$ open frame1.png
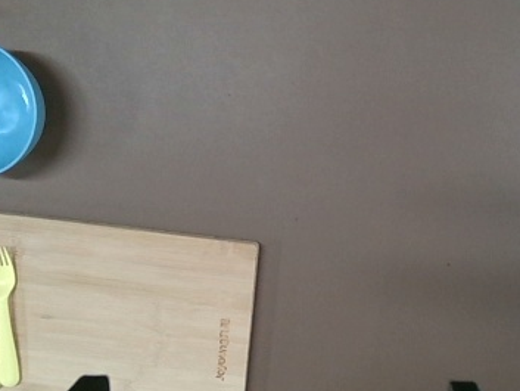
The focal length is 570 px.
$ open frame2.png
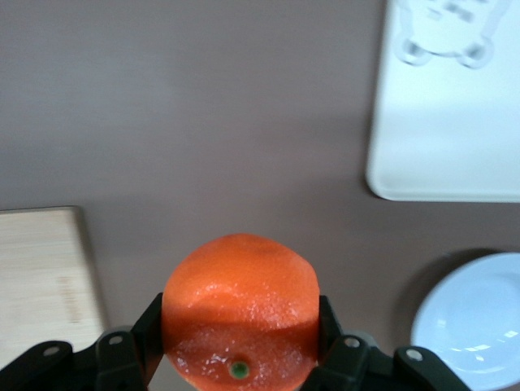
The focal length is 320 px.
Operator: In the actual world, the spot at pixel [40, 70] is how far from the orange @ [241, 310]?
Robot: Approximately 14.0 in
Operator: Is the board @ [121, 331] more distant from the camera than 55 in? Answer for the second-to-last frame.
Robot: No
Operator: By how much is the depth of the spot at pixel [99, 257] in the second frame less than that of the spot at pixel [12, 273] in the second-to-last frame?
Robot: 9.8 in
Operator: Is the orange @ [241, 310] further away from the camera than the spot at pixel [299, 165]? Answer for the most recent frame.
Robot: No
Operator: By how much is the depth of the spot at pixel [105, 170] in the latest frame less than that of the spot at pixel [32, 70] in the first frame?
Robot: 10.4 in
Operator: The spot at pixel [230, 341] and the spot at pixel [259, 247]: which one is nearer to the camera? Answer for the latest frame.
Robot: The spot at pixel [230, 341]
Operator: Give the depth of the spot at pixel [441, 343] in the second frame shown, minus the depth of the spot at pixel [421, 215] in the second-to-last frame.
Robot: -5.7 in
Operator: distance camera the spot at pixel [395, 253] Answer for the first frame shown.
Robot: Approximately 23.5 in
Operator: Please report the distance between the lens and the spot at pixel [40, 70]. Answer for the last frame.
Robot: Approximately 12.9 in
